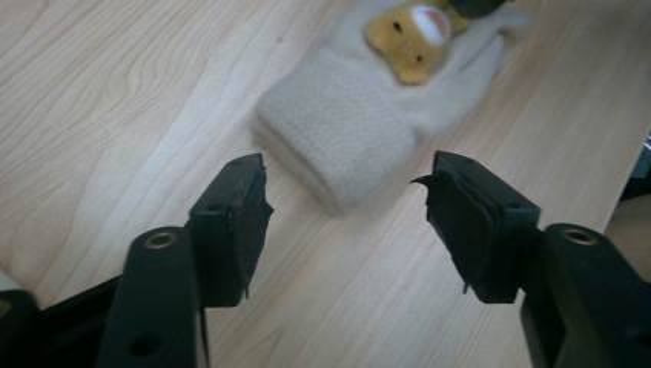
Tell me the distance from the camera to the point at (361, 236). 0.185 m
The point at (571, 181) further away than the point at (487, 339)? yes
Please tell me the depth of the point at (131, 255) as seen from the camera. 0.069 m
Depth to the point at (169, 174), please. 0.180 m
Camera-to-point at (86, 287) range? 0.160 m
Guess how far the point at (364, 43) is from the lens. 0.165 m
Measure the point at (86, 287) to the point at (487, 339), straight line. 0.207 m
